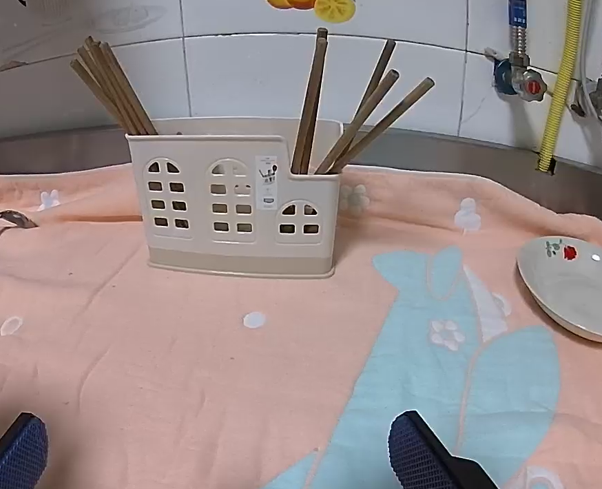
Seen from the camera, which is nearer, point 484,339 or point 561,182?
point 484,339

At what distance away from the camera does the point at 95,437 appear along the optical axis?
24.0 cm

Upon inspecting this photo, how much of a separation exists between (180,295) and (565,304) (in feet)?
1.317

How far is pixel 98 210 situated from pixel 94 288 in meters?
0.154

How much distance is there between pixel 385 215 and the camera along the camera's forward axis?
1.666 feet

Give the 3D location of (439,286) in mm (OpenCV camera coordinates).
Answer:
(143, 39, 418)

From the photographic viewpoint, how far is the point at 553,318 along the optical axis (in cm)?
36.4

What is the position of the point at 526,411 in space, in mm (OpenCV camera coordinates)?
(183, 120, 281)

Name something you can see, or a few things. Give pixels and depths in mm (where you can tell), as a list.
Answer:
- cream utensil holder (237,204): 378 mm
- metal ladle (16,220): 454 mm
- orange towel (189,352): 320 mm
- small white dish (588,297)

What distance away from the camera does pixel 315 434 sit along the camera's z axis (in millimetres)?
263

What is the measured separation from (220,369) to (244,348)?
0.029m

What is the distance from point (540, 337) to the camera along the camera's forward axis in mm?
355

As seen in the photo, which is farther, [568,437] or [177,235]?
[177,235]

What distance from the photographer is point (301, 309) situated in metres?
0.377

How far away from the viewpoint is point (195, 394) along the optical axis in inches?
11.17

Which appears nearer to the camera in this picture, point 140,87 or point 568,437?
point 568,437

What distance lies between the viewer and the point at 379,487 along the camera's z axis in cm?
22.9

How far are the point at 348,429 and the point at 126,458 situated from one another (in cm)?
15.0
